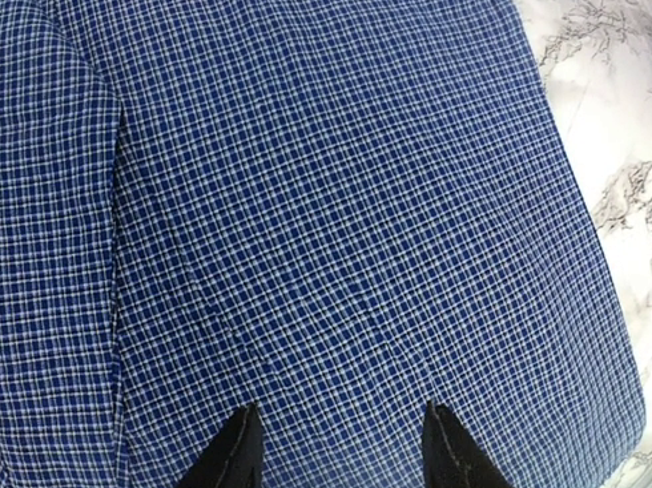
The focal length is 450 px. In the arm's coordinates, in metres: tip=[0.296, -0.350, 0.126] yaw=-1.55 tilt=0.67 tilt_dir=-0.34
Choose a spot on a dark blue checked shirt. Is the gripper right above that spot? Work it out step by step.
Dark blue checked shirt: at (233, 153)
Spot straight below the gripper: (279, 355)
Error right in the picture ≈ -0.022 m
Error up in the picture ≈ 0.096 m
Picture right, in the arm's axes = (cos(yaw), sin(yaw)) = (cos(-1.55), sin(-1.55)) = (0.021, -1.000)
Picture up, in the arm's axes = (-sin(yaw), cos(yaw)) = (1.000, 0.021)
Move = error right · picture right + error up · picture up = -0.022 · (0.021, -1.000) + 0.096 · (1.000, 0.021) = (0.096, 0.024) m
New position = tip + move = (0.296, -0.350) + (0.096, 0.024) = (0.392, -0.326) m
Distance to move = √(0.096² + 0.024²) = 0.099 m
Lined up (within 0.02 m)? 0.099 ≥ 0.02, so no
